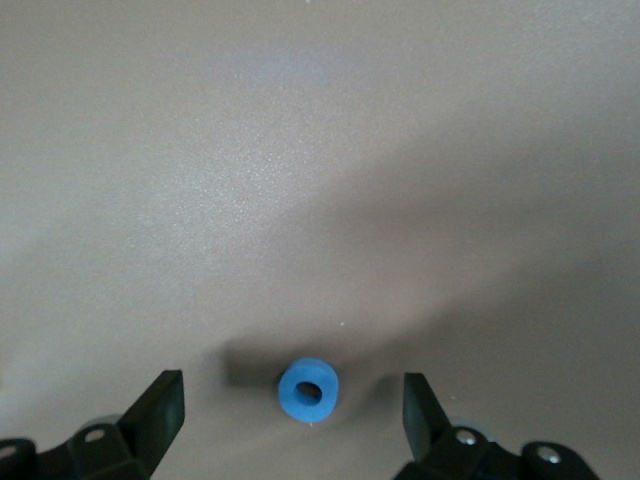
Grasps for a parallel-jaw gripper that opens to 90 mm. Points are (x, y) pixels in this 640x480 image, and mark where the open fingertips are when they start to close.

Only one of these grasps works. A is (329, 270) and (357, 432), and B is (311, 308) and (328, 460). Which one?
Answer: B

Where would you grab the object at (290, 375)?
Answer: [[258, 367], [361, 406]]

